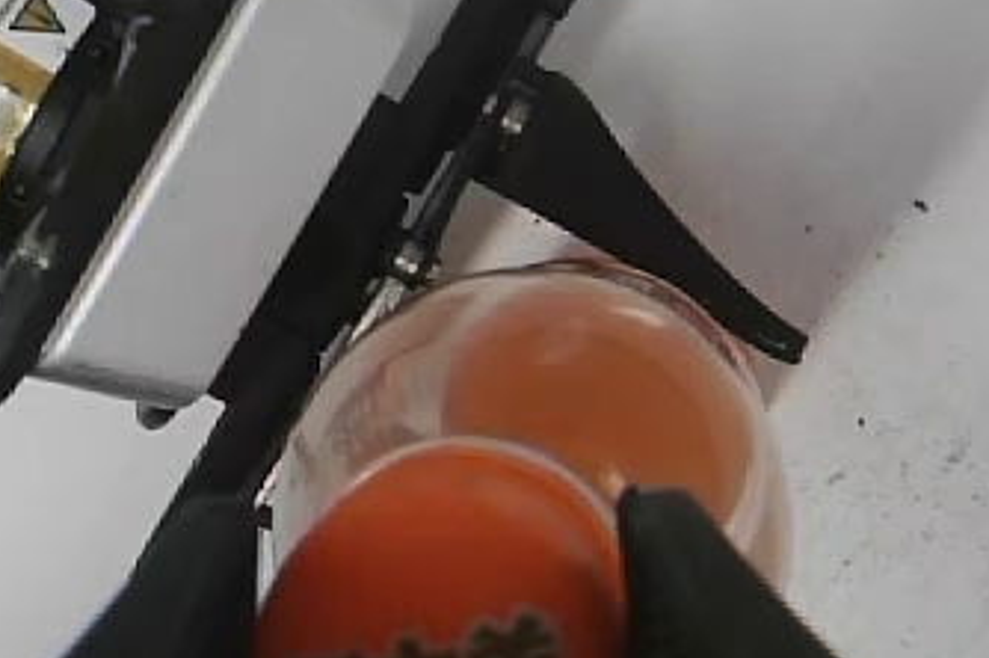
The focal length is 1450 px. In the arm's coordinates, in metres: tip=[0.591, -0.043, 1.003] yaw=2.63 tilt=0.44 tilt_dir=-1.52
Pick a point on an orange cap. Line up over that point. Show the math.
Orange cap: pixel (439, 623)
Spot straight below the gripper: (442, 614)
Gap right in the image ≈ 0.003 m
Gap up in the image ≈ 0.004 m
Image right, in the arm's axes = (cos(yaw), sin(yaw)) = (cos(2.63), sin(2.63)) = (-0.872, 0.490)
Image up, in the arm's axes = (-sin(yaw), cos(yaw)) = (-0.490, -0.872)
Move = gap right × image right + gap up × image up = 0.003 × (-0.872, 0.490) + 0.004 × (-0.490, -0.872) = (-0.005, -0.002) m
Target = tip + move = (0.591, -0.043) + (-0.005, -0.002) = (0.586, -0.045) m
Length of the move = √((-0.005)² + (-0.002)²) = 0.005 m
Already lined up (within 0.02 m)? 0.005 < 0.02, so yes
